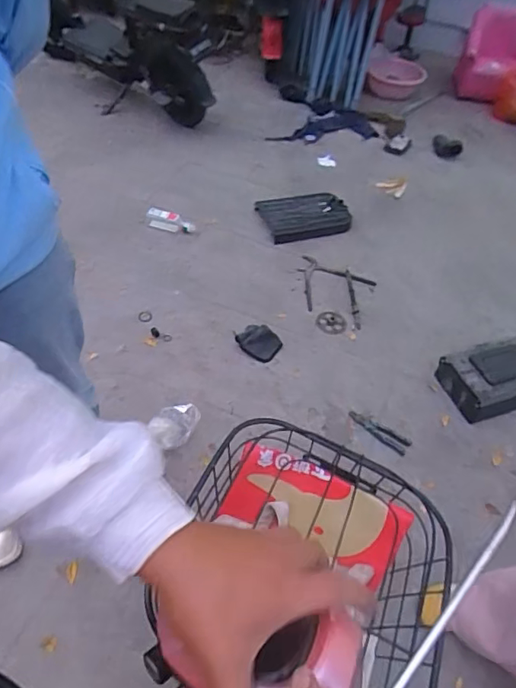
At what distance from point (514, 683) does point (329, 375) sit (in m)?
0.920

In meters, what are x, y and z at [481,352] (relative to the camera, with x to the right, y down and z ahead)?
(0.747, 0.029, 1.759)

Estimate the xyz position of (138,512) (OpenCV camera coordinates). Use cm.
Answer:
(-7.1, 9.9, 30.9)

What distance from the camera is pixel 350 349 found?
181.7 centimetres

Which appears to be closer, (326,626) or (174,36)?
(326,626)

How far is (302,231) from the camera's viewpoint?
7.536 feet

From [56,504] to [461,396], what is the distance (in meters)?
1.612

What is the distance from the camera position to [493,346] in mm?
1764

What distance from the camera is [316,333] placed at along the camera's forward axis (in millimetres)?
1894

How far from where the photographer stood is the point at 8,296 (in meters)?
0.749

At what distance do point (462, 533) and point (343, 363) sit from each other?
61.6 centimetres

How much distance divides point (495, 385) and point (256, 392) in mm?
762

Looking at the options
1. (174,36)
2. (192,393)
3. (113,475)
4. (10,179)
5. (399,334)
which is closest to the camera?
(113,475)

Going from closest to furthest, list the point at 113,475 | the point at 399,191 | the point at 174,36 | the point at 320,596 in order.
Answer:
the point at 113,475
the point at 320,596
the point at 174,36
the point at 399,191

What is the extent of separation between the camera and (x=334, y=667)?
34.1 cm

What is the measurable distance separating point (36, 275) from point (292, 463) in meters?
0.463

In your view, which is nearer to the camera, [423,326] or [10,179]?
[10,179]

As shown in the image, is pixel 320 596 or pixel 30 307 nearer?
pixel 320 596

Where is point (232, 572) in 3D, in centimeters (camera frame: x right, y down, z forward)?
(-1.6, 14.4, 33.0)

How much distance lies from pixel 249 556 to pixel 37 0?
0.674 meters

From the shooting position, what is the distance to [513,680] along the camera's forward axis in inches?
44.93

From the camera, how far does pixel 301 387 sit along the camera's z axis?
1.720 meters

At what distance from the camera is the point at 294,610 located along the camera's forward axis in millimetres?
336
